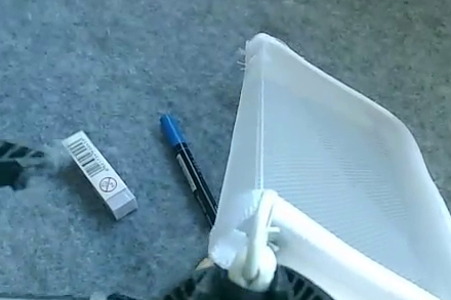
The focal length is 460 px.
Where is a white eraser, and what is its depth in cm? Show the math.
Location: (97, 175)
Edges: (89, 181), (111, 166)
Size in pixels = sqrt((111 - 89)^2 + (181 - 166)^2) = 27 px
Actual size: about 1.6 cm
Distance = focal length * actual size / size in pixels = 460 * 1.6 / 27 = 27.3 cm
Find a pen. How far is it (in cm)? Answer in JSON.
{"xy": [186, 167], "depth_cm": 30.5}
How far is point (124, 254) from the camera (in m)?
0.281
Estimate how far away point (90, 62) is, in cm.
33.8
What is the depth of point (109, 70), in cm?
33.8
